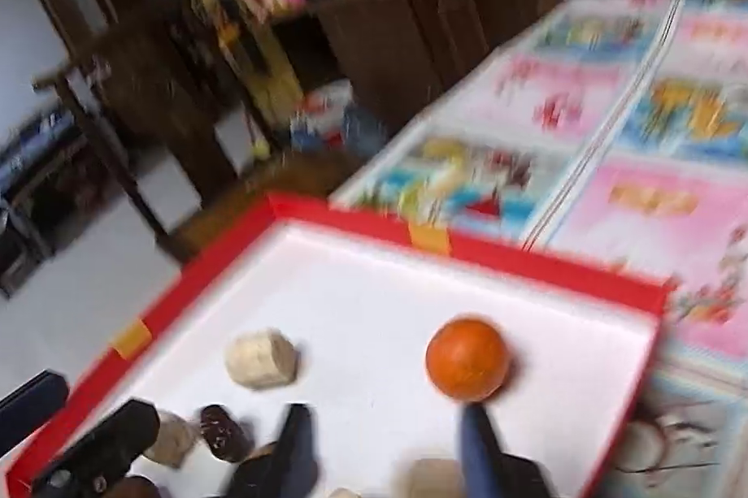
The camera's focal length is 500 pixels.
**Question:** Is the orange at <467, 357> wider than what fits between fingers that open to 0.6 inches? Answer yes or no.
**Answer:** yes

**Question:** Which way does the orange at <467, 357> need to move relative to the camera to reach the red-rimmed white tray at <358, 291>, farther or closer?
**Answer:** farther

